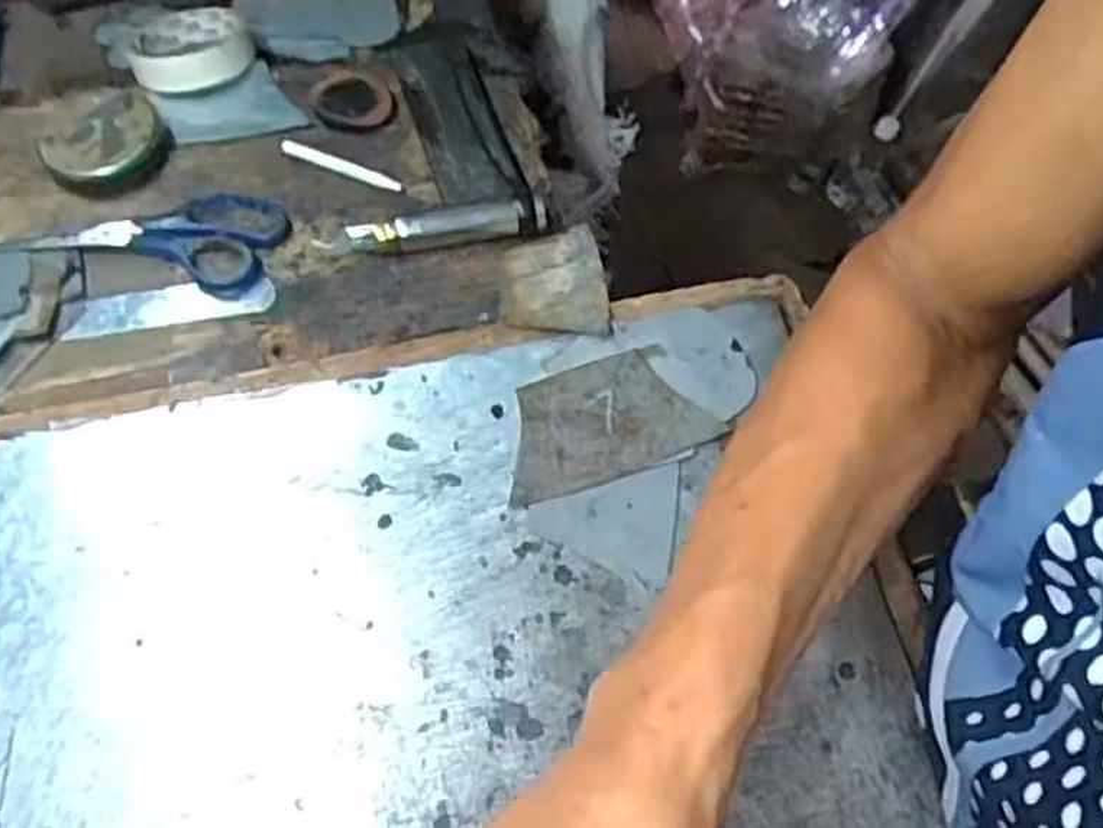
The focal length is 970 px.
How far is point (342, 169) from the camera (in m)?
0.636
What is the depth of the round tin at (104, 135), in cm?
63.5
